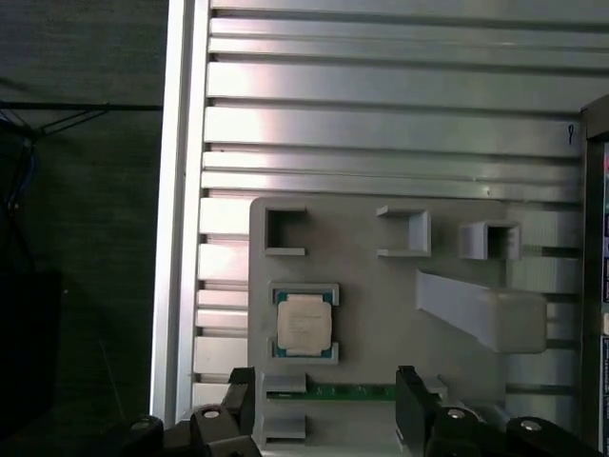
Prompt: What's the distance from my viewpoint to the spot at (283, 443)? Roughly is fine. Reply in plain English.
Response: 12 in, roughly.

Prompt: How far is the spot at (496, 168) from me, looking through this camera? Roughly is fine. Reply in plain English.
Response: About 13 in.

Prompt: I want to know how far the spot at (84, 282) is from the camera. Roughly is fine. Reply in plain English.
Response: Roughly 46 in from the viewpoint.

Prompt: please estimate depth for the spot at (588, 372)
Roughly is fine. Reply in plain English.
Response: It's about 12 in away.

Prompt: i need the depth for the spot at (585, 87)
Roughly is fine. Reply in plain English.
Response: It's 13 in away.

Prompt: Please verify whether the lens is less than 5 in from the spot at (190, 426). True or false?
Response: True

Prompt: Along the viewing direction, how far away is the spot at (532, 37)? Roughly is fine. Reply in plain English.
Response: The camera is 13 in from the spot at (532, 37).

